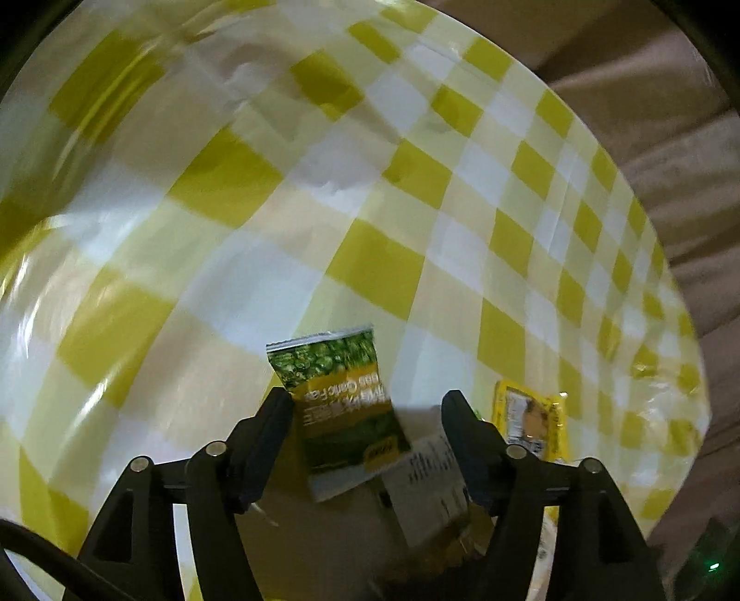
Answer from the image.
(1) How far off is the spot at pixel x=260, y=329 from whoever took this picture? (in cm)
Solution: Roughly 12.8 cm
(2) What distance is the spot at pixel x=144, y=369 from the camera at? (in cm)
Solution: Roughly 9.4 cm
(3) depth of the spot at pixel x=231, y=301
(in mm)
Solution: Roughly 125 mm
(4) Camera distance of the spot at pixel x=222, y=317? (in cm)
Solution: Roughly 12.1 cm
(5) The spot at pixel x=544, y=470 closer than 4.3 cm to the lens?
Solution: No
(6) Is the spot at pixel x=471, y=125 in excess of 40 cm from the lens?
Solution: No
